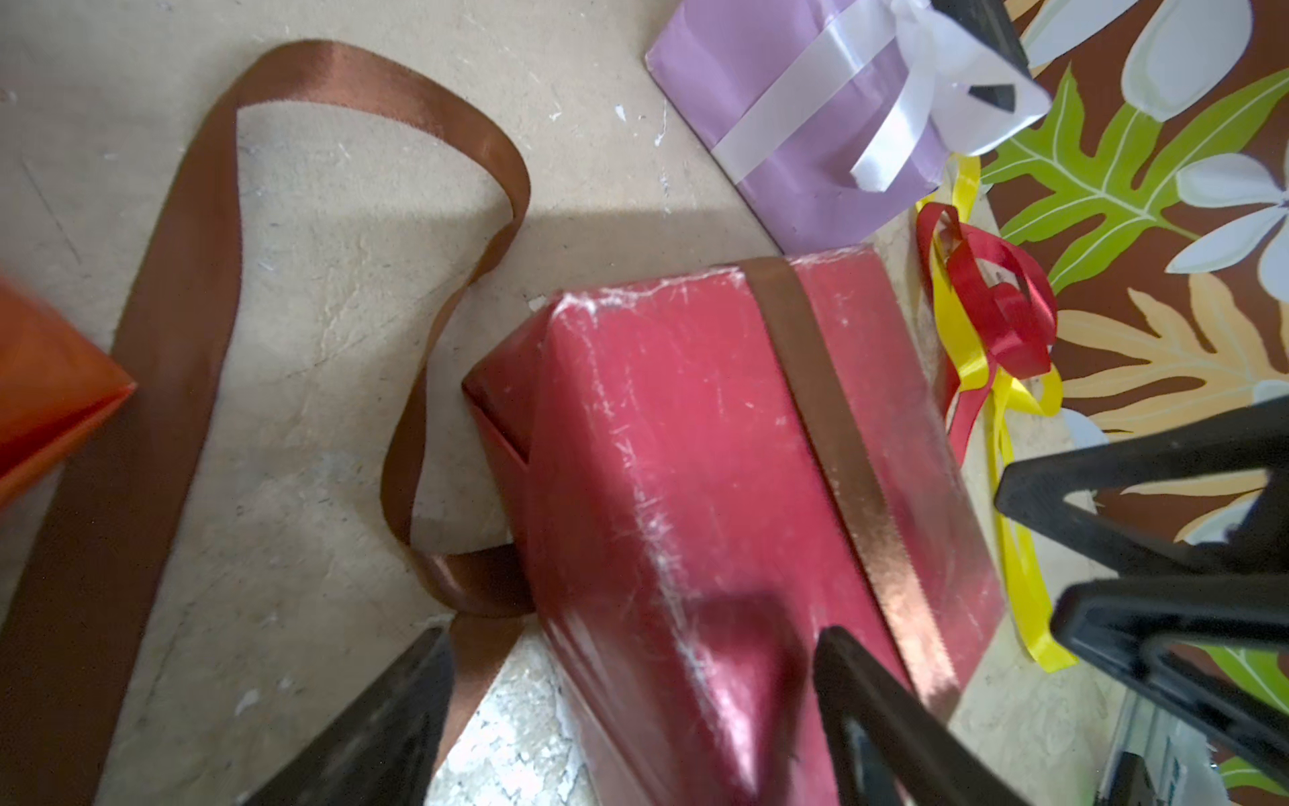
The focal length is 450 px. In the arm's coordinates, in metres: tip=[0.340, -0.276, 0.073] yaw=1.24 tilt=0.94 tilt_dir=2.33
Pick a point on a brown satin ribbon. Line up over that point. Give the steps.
Brown satin ribbon: pixel (772, 275)
Where the gripper would land: (641, 654)
Error right in the image ~ 0.029 m
Error up in the image ~ 0.085 m
Image right, in the arm's axes = (cos(yaw), sin(yaw)) = (cos(1.24), sin(1.24)) = (0.325, 0.946)
Image up, in the arm's axes = (-sin(yaw), cos(yaw)) = (-0.946, 0.325)
Move = error right * image right + error up * image up = 0.029 * (0.325, 0.946) + 0.085 * (-0.946, 0.325) = (-0.071, 0.055) m
Goal = tip + move = (0.340, -0.276) + (-0.071, 0.055) = (0.269, -0.221) m
Length of the move = sqrt((-0.071)**2 + 0.055**2) = 0.090 m
Lined up already (within 0.02 m)? 0.090 >= 0.02, so no
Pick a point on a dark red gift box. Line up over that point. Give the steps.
Dark red gift box: pixel (691, 563)
Where the gripper would land: (641, 654)
Error right in the image ~ 0.001 m
Error up in the image ~ 0.016 m
Image right, in the arm's axes = (cos(yaw), sin(yaw)) = (cos(1.24), sin(1.24)) = (0.325, 0.946)
Image up, in the arm's axes = (-sin(yaw), cos(yaw)) = (-0.946, 0.325)
Move = error right * image right + error up * image up = 0.001 * (0.325, 0.946) + 0.016 * (-0.946, 0.325) = (-0.015, 0.006) m
Goal = tip + move = (0.340, -0.276) + (-0.015, 0.006) = (0.325, -0.270) m
Length of the move = sqrt((-0.015)**2 + 0.006**2) = 0.016 m
Lined up already (within 0.02 m)? 0.016 < 0.02, so yes
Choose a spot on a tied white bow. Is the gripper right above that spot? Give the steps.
Tied white bow: pixel (950, 62)
Where the gripper would land: (641, 654)
Error right in the image ~ 0.138 m
Error up in the image ~ 0.214 m
Image right, in the arm's axes = (cos(yaw), sin(yaw)) = (cos(1.24), sin(1.24)) = (0.325, 0.946)
Image up, in the arm's axes = (-sin(yaw), cos(yaw)) = (-0.946, 0.325)
Move = error right * image right + error up * image up = 0.138 * (0.325, 0.946) + 0.214 * (-0.946, 0.325) = (-0.158, 0.200) m
Goal = tip + move = (0.340, -0.276) + (-0.158, 0.200) = (0.182, -0.076) m
Length of the move = sqrt((-0.158)**2 + 0.200**2) = 0.255 m
Lined up (within 0.02 m)? 0.255 >= 0.02, so no
